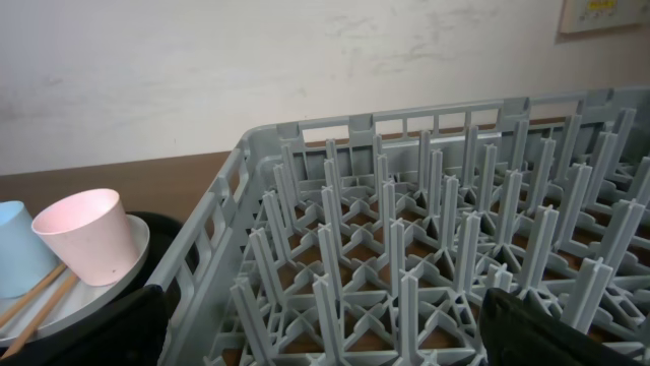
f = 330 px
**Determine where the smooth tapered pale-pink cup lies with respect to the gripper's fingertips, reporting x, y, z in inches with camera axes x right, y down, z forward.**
-10.4, 0.2, 9.5

